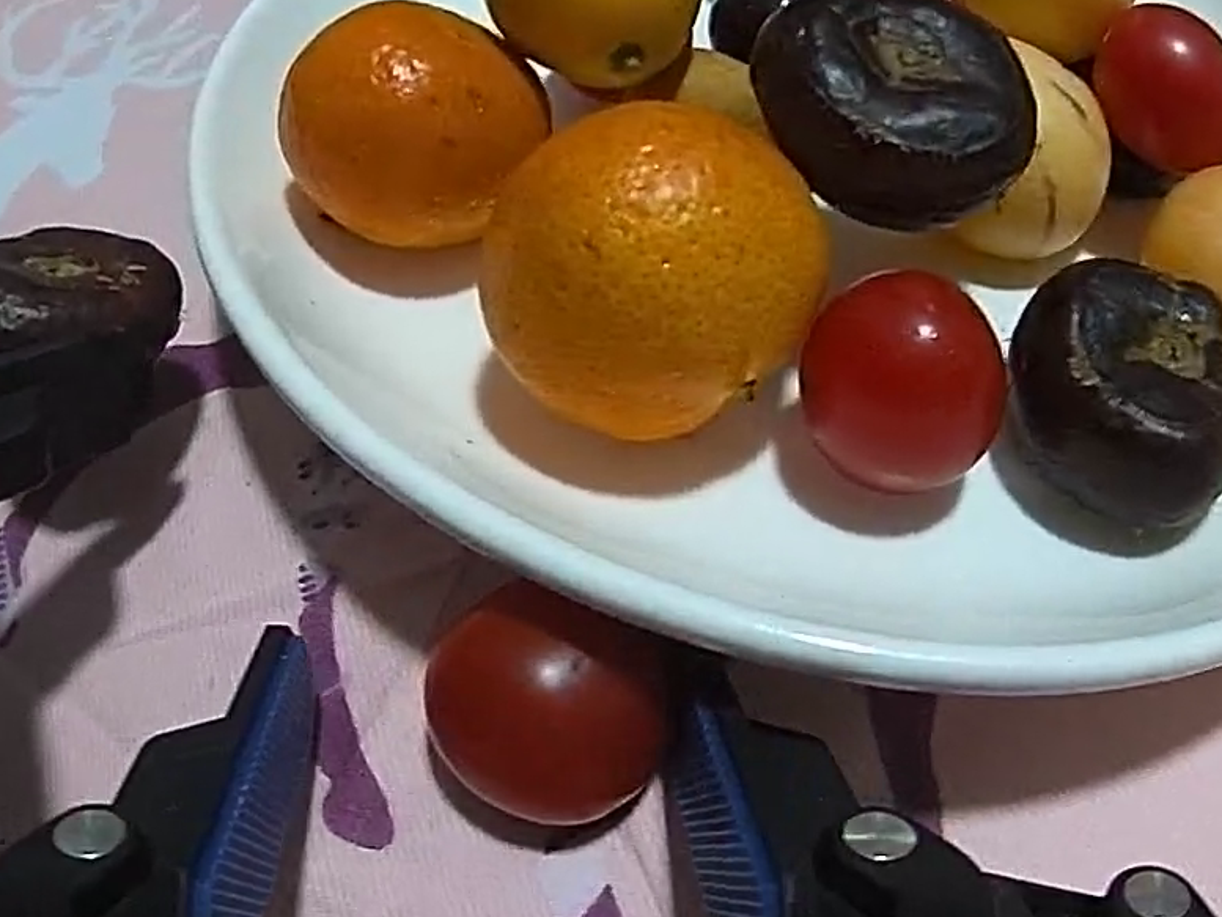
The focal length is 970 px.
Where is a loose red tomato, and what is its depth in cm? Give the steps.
Location: (546, 703)
Endpoints: (428, 659), (661, 762)
Apparent size = √((661 − 428)² + (762 − 659)²) = 255 px
True size ≈ 3.0 cm
Depth = focal length × true size ÷ apparent size = 970 × 3.0 ÷ 255 = 11.4 cm
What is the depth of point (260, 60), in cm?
18.2
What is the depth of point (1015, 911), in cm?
6.9
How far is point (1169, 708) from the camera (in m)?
0.110
